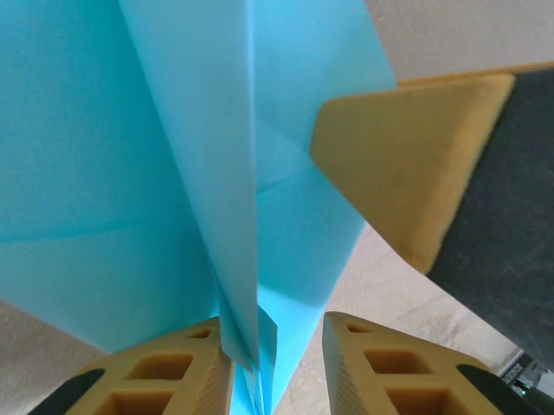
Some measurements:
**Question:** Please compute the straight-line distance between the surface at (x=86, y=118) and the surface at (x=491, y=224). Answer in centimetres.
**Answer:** about 8.3 centimeters

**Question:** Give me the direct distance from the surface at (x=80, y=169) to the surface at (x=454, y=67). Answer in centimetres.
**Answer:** about 15.6 centimeters

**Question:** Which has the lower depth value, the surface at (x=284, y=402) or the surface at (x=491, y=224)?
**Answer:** the surface at (x=491, y=224)

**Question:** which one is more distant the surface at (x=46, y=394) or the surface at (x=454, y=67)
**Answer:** the surface at (x=454, y=67)

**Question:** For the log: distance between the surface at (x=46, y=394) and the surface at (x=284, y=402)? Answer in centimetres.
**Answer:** about 9.3 centimeters

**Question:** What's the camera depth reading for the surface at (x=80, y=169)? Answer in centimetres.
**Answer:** about 7.6 centimeters

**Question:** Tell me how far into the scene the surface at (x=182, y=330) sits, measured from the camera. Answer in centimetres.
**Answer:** about 8.1 centimeters

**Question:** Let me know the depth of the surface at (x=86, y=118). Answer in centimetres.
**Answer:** about 7.4 centimeters

